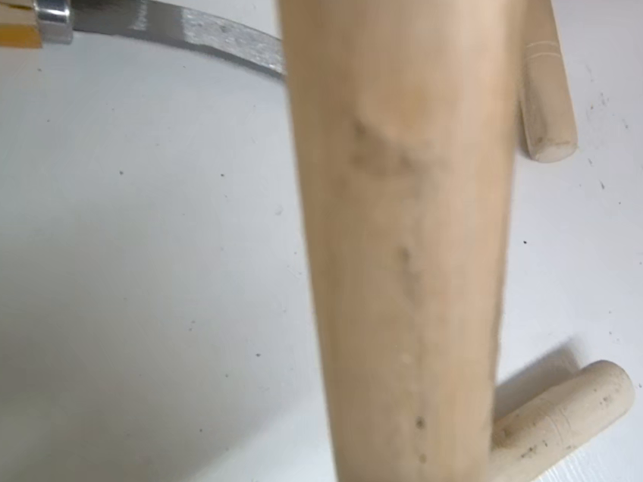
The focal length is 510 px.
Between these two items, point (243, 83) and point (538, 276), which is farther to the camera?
point (538, 276)

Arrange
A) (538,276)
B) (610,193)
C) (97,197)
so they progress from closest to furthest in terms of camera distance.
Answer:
(97,197)
(538,276)
(610,193)

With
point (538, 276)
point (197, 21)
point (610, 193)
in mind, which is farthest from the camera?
point (610, 193)

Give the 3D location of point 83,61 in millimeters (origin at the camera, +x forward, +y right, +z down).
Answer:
(178, -72, -52)

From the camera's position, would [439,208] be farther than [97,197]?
No

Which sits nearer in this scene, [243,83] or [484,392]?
[484,392]

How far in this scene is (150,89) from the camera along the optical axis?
0.183 m

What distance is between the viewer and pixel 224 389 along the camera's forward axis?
0.537 ft

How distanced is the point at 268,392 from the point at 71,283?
64 millimetres

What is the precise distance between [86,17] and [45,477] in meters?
0.126

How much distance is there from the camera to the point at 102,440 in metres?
0.150

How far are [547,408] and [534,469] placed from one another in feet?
0.075

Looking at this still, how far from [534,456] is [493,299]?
0.140 metres

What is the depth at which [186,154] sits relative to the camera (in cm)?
18.0

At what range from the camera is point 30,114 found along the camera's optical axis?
0.168 metres

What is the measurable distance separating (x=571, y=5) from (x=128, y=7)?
24.6 centimetres

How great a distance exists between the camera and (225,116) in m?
0.189

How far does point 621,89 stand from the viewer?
0.288m

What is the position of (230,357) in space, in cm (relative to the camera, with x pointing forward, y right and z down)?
(16.7, -2.7, 3.5)

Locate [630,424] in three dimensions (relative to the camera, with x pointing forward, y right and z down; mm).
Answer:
(220, 150, 84)

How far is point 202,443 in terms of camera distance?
15.8 centimetres

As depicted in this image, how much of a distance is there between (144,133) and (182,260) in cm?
4.1

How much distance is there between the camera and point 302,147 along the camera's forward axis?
0.054m
